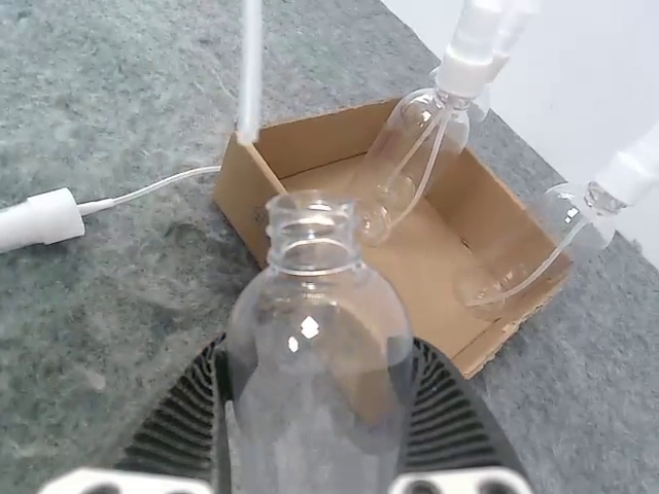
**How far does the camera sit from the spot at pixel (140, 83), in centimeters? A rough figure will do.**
30 centimeters

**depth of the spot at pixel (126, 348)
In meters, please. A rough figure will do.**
0.20 meters

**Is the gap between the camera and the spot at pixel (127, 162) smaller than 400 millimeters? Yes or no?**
yes

